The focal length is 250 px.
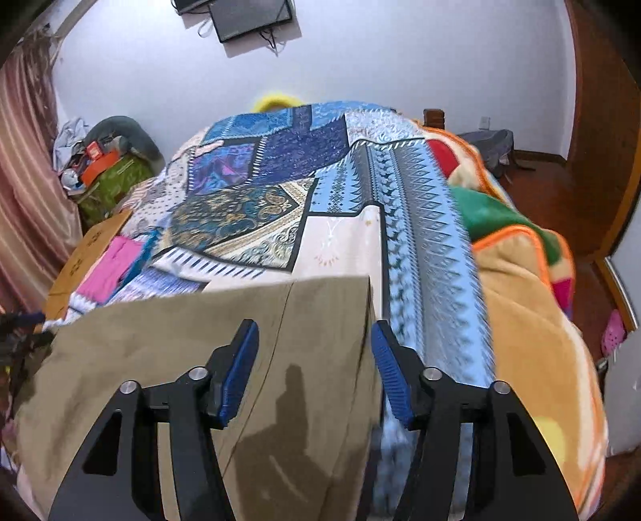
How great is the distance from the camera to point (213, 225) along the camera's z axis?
0.890 feet

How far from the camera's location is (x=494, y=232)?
19.8 centimetres

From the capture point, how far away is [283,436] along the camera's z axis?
11.9cm

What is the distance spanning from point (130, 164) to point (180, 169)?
1115mm

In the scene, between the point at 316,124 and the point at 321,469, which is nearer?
the point at 321,469

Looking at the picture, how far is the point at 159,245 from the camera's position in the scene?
27.9 centimetres

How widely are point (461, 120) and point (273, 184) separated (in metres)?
1.459

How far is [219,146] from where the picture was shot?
52.8 cm

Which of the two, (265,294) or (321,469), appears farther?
(265,294)

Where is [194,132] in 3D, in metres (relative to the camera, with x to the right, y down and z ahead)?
(-0.727, -0.819, 1.239)

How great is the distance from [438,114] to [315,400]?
85.3 centimetres

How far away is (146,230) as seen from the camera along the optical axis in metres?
0.474

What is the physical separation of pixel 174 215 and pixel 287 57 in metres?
1.183

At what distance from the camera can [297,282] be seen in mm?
199

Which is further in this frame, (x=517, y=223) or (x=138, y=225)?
(x=138, y=225)

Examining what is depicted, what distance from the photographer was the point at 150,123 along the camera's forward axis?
1148mm

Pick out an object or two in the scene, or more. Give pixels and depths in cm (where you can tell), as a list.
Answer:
- pants (180, 353): 15.5 cm
- bedspread (421, 240): 21.9 cm
- dark screen (248, 15)

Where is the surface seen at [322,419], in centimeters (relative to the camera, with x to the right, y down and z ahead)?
(0.6, 9.1, 12.7)
